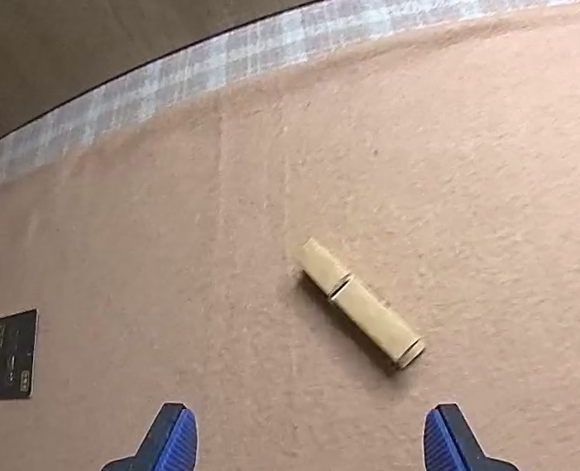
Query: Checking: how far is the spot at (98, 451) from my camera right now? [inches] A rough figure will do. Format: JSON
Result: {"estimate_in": 8}
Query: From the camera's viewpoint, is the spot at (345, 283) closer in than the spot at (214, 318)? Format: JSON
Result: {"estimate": true}
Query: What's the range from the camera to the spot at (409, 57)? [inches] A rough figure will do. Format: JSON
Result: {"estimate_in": 9}
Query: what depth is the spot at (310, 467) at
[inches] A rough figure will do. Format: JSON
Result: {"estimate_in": 7}
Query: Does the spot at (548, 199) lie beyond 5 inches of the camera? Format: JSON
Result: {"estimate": true}
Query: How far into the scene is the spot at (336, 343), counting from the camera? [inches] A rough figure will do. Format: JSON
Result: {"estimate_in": 7}
